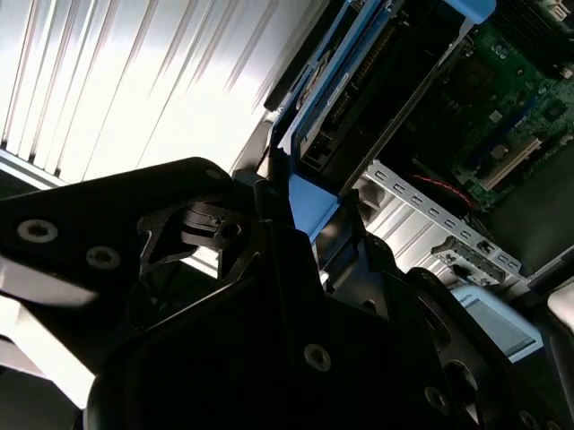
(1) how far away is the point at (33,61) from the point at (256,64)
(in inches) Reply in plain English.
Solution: The distance separating the point at (256,64) and the point at (33,61) is roughly 11.4 inches.
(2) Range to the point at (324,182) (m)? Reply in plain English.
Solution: The range from the camera to the point at (324,182) is 0.145 meters.
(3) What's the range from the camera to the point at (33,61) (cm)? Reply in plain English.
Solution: The depth of the point at (33,61) is 45.2 centimeters.
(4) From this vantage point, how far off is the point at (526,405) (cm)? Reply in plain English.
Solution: Seen from the camera, the point at (526,405) lies at a depth of 8.6 centimeters.
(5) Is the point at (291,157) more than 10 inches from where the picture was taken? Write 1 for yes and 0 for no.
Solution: 0
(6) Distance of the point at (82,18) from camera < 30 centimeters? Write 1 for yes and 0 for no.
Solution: 0
